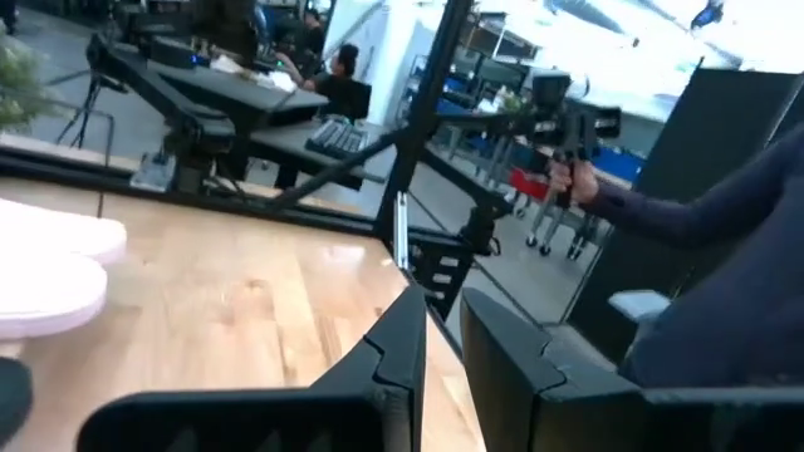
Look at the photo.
* **jaw tips to the pale pink slide @ (57, 244) forward along the gripper's pointing direction:** 24 centimetres
* **the pale pink slide @ (57, 244) offset left or right of the gripper:** left by 32 centimetres
